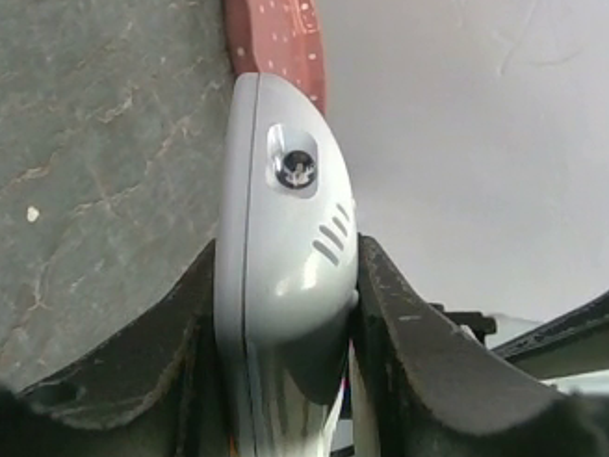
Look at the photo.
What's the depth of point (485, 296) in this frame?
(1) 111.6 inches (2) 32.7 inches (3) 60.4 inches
(2)
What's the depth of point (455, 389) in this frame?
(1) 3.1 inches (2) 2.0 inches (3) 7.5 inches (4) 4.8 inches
(1)
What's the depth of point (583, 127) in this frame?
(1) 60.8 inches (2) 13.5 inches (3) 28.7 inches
(3)
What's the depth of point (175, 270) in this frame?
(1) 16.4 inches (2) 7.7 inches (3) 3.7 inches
(1)
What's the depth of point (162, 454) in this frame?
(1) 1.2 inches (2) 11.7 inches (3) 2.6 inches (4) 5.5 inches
(3)
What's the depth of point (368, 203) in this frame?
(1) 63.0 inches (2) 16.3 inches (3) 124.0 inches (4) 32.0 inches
(4)
